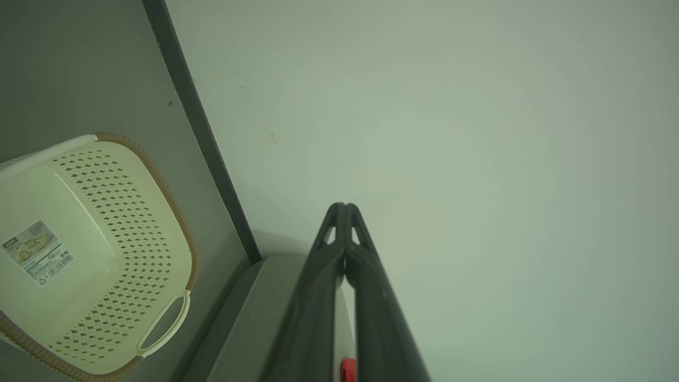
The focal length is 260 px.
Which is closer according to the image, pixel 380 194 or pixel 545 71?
pixel 545 71

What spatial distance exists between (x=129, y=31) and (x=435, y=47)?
20.86 inches

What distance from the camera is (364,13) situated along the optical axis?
0.430 metres

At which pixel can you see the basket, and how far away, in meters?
[90, 254], 0.379 meters

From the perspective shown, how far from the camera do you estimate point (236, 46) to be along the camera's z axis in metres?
0.487

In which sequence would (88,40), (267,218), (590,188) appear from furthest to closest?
(267,218) → (590,188) → (88,40)

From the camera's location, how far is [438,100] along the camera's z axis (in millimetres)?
471

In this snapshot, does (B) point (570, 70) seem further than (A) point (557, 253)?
No

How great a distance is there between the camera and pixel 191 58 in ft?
1.643

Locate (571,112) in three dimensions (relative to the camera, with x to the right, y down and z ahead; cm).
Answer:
(40.4, -15.8, 43.6)

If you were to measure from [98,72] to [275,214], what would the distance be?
16.73 inches

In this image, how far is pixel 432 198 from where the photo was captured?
0.562 meters

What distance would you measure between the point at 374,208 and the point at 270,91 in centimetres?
33.6

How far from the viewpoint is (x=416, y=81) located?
0.465 m

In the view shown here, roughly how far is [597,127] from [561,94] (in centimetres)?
9.2

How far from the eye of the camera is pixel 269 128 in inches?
21.92

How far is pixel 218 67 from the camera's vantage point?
20.16 inches

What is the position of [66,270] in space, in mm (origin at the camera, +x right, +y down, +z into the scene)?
(-408, 101, 356)
